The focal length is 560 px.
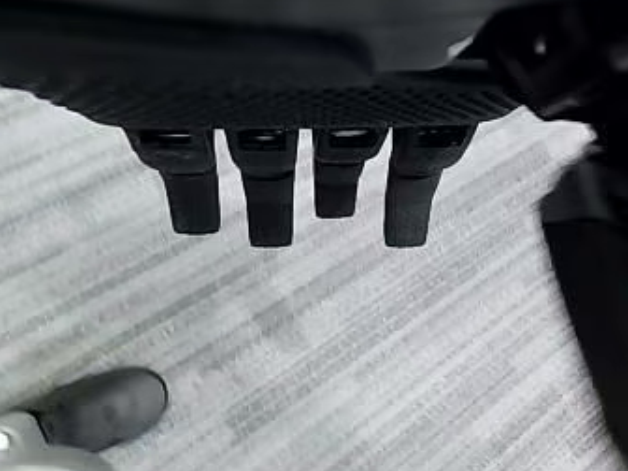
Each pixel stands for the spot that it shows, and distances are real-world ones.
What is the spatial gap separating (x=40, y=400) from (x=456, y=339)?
45.3 cm

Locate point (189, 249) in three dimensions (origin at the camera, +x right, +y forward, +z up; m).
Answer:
(-0.133, 0.615, -0.014)

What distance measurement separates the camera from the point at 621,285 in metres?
0.09

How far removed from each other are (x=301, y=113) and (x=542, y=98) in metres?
0.04

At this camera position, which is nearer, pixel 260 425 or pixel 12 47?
pixel 12 47

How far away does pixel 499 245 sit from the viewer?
2.403ft

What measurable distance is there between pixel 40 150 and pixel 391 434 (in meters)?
0.49

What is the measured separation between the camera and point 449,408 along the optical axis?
2.233 ft

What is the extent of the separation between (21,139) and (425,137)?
22.19 inches

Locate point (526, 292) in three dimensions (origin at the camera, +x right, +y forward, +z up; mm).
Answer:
(277, 736, -73)

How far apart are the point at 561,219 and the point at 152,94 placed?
65mm

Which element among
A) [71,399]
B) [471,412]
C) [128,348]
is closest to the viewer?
[71,399]

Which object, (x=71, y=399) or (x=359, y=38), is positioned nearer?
(x=359, y=38)

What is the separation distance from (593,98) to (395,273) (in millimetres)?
625

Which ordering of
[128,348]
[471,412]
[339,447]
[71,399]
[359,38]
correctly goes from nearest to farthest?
[359,38] < [71,399] < [128,348] < [339,447] < [471,412]

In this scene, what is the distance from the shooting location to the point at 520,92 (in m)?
0.07

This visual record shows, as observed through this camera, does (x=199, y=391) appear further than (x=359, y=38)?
Yes

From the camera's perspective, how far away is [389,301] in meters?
0.67

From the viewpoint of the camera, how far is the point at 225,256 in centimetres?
62.6

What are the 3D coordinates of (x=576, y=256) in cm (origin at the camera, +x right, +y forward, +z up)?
(4.2, 8.9, -0.3)

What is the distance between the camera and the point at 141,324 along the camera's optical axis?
0.60 m

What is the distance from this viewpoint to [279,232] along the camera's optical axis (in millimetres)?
207

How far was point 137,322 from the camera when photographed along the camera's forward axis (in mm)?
595
